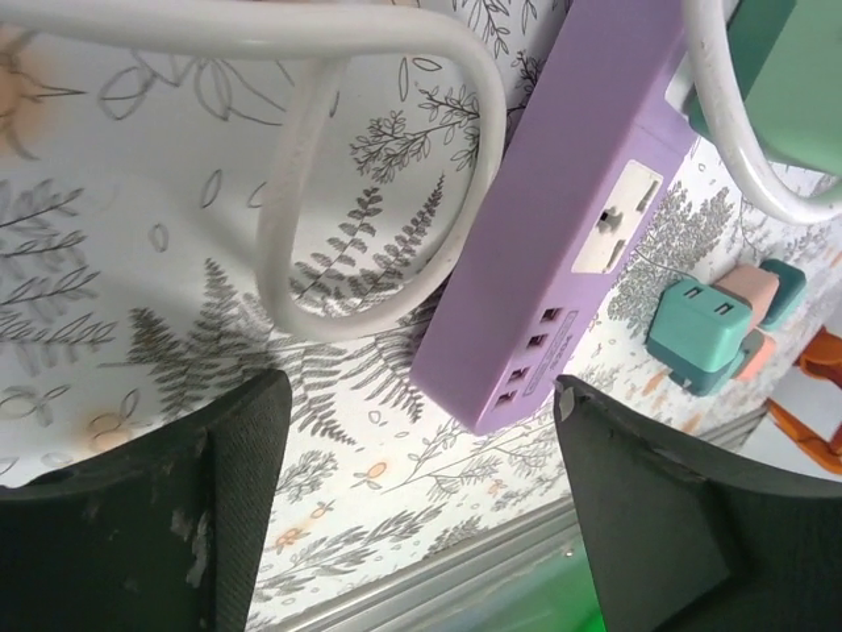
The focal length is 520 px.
The fingertips would come level with the purple power strip at (566, 252) after a forward move of 0.022 m.
In this image, the purple power strip at (566, 252) sits on the gripper's right.
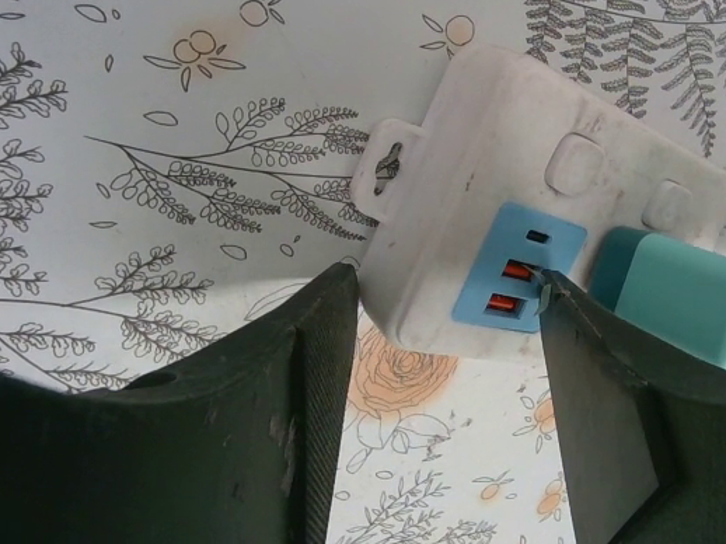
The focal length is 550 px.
In this image, the blue socket at (509, 271) sits on the gripper's right.
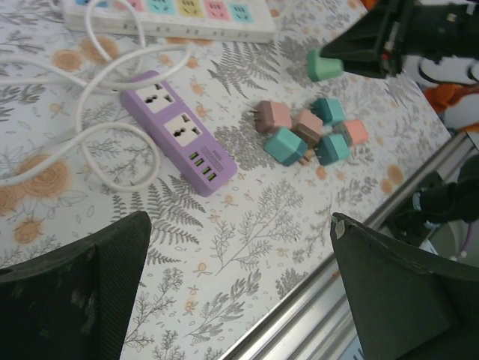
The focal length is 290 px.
In this image, the purple socket strip at (179, 131) sits on the gripper's left.
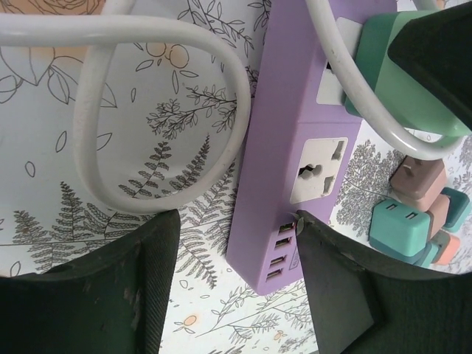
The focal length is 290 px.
In this image, the plug at (398, 74) sits on the gripper's right.
